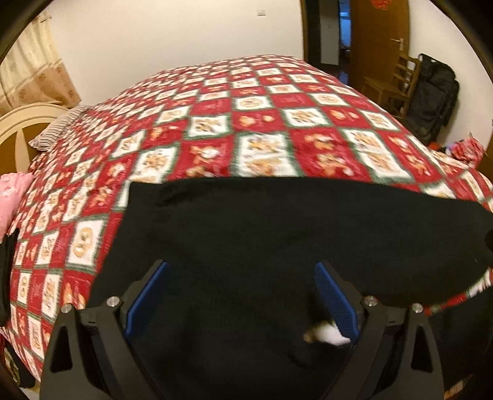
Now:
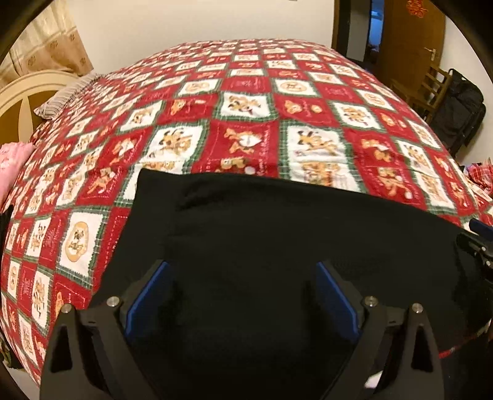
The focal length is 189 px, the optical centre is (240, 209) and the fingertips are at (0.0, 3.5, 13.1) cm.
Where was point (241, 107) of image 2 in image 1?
[205, 128]
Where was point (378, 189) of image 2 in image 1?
[315, 171]
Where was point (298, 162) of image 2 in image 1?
[245, 162]
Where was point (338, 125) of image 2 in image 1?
[285, 128]
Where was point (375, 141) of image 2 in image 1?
[318, 135]
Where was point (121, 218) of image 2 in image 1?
[117, 219]
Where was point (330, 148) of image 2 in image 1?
[274, 148]
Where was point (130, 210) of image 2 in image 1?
[124, 213]
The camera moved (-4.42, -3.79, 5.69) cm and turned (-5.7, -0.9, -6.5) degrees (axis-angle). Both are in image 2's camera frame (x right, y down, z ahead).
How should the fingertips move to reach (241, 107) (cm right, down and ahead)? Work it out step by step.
Match in image 1: (205, 128)
Lens distortion: too large to triangulate
Estimated depth ~ 26.3 cm
Right of the camera ~ 0.1 cm
Down from the camera ~ -15.9 cm
From the fingertips = (right, down, depth) - fingertips = (0.1, -15.9, 26.3) - (0.0, 3.5, 13.1) = (0.1, -19.4, 13.2) cm
Is that point where the fingertips would close? no
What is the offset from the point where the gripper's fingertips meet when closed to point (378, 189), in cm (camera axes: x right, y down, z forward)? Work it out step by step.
Match in image 1: (315, 171)
Lens distortion: too large to triangulate
Estimated depth ~ 16.9 cm
Right of the camera ~ 15.3 cm
Down from the camera ~ -2.3 cm
From the fingertips = (right, down, depth) - fingertips = (15.3, -2.3, 16.9) - (0.0, 3.5, 13.1) = (15.3, -5.8, 3.8) cm
Is that point where the fingertips would close? no
